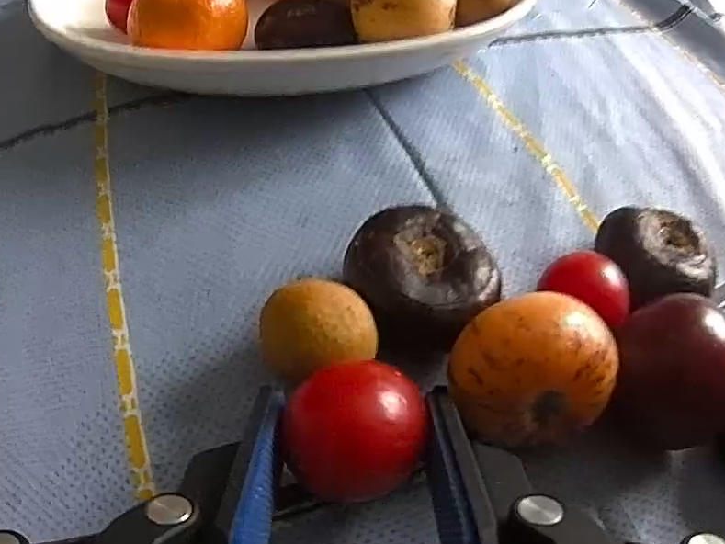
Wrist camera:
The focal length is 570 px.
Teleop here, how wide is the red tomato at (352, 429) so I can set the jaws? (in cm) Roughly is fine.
The red tomato at (352, 429): about 3 centimetres.

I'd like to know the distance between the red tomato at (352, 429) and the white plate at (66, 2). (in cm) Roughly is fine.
I'd say 25 centimetres.

